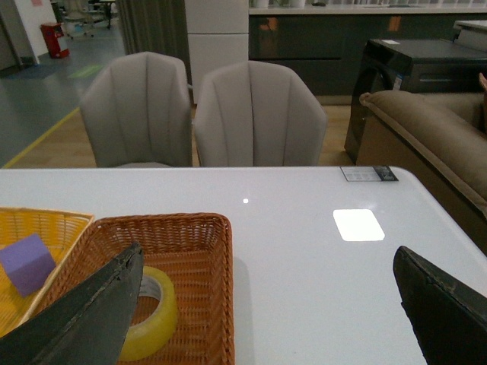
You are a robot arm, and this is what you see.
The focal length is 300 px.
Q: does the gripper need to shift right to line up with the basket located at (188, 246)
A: nope
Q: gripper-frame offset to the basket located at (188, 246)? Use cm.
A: The gripper should go 10.5 cm left, 28.4 cm down and 32.6 cm forward.
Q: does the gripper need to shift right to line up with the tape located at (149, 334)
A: nope
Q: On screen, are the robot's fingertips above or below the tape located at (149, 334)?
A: The robot's fingertips appear above the tape located at (149, 334) in the camera image.
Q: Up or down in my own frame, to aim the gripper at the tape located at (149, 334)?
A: For pointing at the tape located at (149, 334), the required vertical shift in gripper coordinates is down.
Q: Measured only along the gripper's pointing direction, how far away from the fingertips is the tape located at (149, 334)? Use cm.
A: Around 14.6 cm forward.
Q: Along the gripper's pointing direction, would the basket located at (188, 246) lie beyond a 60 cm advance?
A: nope
